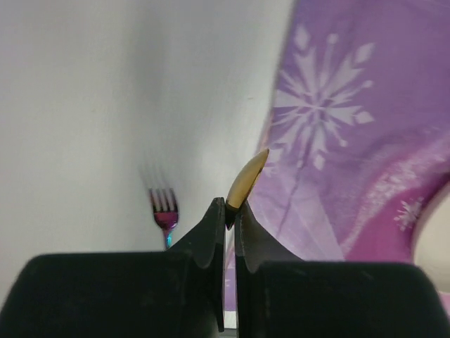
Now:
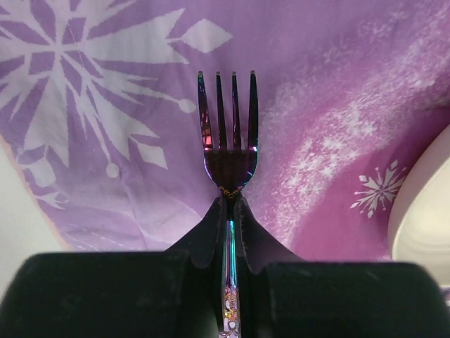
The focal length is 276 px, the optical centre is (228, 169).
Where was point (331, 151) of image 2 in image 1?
[393, 183]
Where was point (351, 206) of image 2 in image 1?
[394, 218]
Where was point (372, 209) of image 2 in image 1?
[404, 225]
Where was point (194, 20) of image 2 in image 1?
[363, 110]
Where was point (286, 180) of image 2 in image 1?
[369, 193]
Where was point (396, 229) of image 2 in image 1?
[421, 232]
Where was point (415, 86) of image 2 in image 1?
[437, 159]
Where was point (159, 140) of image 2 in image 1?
[326, 155]
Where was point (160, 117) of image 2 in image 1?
[332, 144]
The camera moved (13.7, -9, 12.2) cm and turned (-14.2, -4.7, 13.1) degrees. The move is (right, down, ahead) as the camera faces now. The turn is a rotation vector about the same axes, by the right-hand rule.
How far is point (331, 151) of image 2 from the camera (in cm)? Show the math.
Same point in image 1: (393, 183)
Lens distortion: small
With the camera's turn undone = (393, 183) rotated by (14.2, 4.7, -13.1) degrees = (423, 69)
Parallax in x = 423 - 331 = 92 px
Pixels from centre = 423 - 228 = 195 px
Depth = (focal length × move right - pixels from centre × move ahead) / parallax = (276 × 13.7 - 195 × 12.2) / 92 = (3781.2 - 2379) / 92 = 1402.2 / 92 = 15.2 cm
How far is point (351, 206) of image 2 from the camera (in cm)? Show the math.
Same point in image 1: (394, 218)
Lens distortion: small
With the camera's turn undone = (394, 218) rotated by (14.2, 4.7, -13.1) degrees = (426, 107)
Parallax in y = 107 - 206 = -99 px
Pixels from centre = 107 - 169 = -62 px
Depth = (focal length × move down - pixels from centre × move ahead) / parallax = (276 × (-9) - (-62) × 12.2) / (-99) = (-2484 - (-756.4)) / (-99) = -1727.6 / (-99) = 17.5 cm
